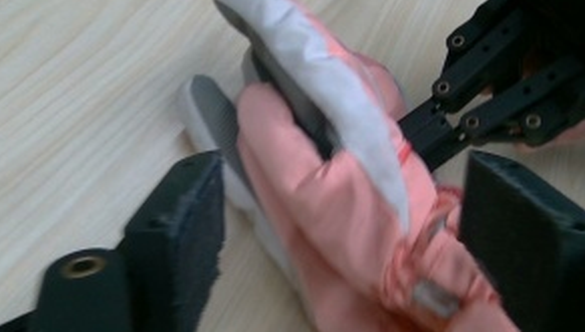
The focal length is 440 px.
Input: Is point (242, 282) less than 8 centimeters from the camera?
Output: Nope.
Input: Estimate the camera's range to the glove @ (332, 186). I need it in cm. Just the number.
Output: 15.8
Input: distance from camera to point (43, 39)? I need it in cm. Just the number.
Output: 22.5
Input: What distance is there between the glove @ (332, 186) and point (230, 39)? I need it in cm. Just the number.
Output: 13.7
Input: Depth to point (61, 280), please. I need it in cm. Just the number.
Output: 6.4
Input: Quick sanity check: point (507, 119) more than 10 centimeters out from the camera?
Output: Yep.
